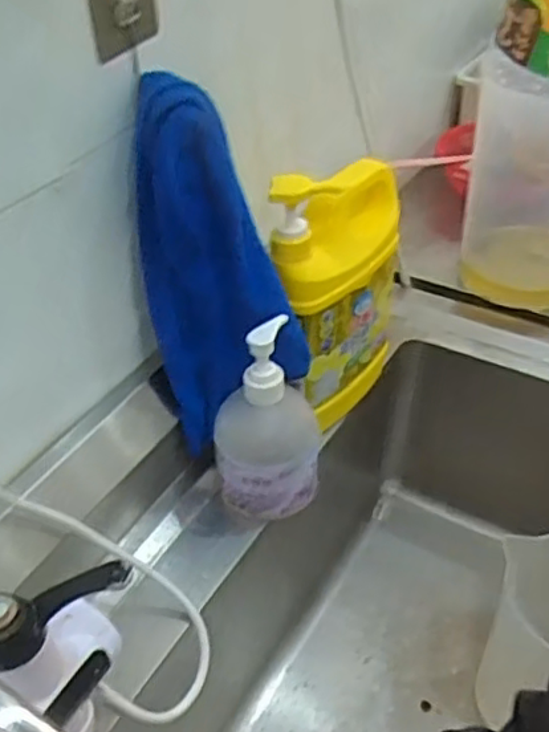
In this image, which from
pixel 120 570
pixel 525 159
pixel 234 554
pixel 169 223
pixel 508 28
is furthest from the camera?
pixel 525 159

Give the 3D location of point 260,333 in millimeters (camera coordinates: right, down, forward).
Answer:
(-11, -24, 570)

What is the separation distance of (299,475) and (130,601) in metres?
0.169

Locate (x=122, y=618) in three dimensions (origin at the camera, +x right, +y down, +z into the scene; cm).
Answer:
(-11.9, 19.9, 57.5)

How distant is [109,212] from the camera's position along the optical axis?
1.756ft

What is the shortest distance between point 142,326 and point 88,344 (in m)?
0.047

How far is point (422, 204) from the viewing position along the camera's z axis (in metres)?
1.087

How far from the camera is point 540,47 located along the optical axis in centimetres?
69.9

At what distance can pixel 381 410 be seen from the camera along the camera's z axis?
947 millimetres

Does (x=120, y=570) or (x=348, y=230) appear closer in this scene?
(x=120, y=570)

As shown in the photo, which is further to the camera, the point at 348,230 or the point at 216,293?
the point at 348,230

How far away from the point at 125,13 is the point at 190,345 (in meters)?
0.240

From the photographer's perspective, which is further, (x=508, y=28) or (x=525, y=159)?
(x=525, y=159)

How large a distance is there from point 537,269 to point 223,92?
1.469 ft

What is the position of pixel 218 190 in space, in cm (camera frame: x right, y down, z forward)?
(-3.9, -12.0, 52.6)

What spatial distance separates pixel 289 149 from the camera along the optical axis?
2.291 ft

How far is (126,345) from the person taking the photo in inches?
23.46

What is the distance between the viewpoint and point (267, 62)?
62.9cm

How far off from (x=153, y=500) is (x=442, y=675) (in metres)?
0.400

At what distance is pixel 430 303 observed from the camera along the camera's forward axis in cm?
89.4

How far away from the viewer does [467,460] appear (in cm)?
94.0

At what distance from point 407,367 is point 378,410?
0.094 metres

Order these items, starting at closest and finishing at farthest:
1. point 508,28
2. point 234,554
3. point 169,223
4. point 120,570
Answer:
point 120,570
point 169,223
point 234,554
point 508,28
